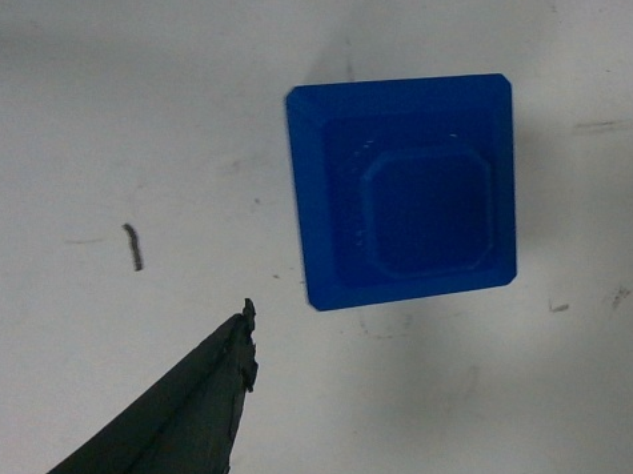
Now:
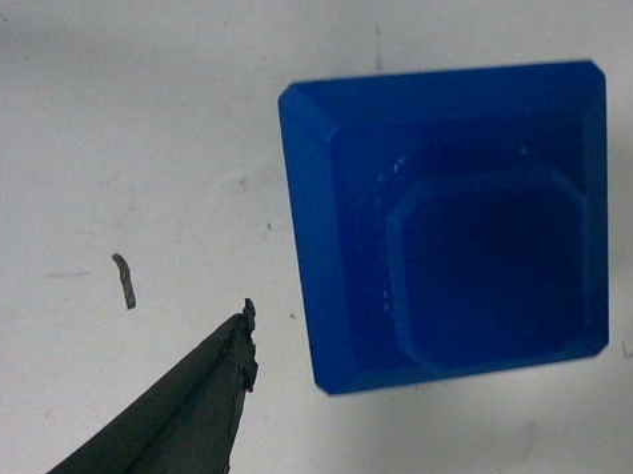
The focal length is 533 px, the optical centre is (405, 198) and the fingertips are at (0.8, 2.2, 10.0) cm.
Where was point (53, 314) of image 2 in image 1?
[72, 275]
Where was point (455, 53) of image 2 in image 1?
[410, 60]
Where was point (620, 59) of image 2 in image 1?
[543, 67]
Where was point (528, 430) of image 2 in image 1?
[472, 373]
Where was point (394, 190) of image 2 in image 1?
[365, 161]
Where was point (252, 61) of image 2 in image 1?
[244, 65]
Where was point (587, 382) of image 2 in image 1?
[519, 333]
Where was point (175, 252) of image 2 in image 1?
[178, 222]
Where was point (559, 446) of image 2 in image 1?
[496, 388]
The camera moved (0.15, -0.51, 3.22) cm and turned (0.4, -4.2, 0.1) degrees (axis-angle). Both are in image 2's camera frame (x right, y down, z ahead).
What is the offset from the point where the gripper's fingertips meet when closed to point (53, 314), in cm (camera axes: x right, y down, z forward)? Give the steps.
Same point in image 1: (72, 275)
Lens distortion: small
Without the rotation = (72, 275) rotated by (-0.4, 4.2, -0.1) degrees = (124, 276)
Disparity in x = 124 - 53 = 71 px
Pixels from centre = 124 - 405 = -281 px
Depth = (focal length * move right - pixels from centre * move ahead) / disparity = (533 * 0.15 - (-281) * 3.22) / 71 = (79.95 - (-904.82)) / 71 = 984.77 / 71 = 13.9 cm
Right of the camera = (x - centre x) * depth / focal length = (53 - 405) * 13.9 / 533 = -9.2 cm
Down from the camera = (y - centre y) * depth / focal length = (314 - 198) * 13.9 / 533 = 3.0 cm
Offset = (right, down, depth) - fingertips = (-9.2, 3.0, 13.9) - (0.8, 2.2, 10.0) = (-10.0, 0.8, 3.9) cm
Is that point where the fingertips would close? no
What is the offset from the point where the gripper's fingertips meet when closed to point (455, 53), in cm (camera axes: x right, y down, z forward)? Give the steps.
Same point in image 1: (410, 60)
Lens distortion: small, but there's too little parallax to triangulate reliably
Depth ≈ 14.3 cm
Right of the camera = (x - centre x) * depth / focal length = (455 - 405) * 14.3 / 533 = 1.3 cm
Down from the camera = (y - centre y) * depth / focal length = (53 - 198) * 14.3 / 533 = -3.9 cm
Offset = (right, down, depth) - fingertips = (1.3, -3.9, 14.3) - (0.8, 2.2, 10.0) = (0.5, -6.1, 4.3) cm
Is that point where the fingertips would close? no
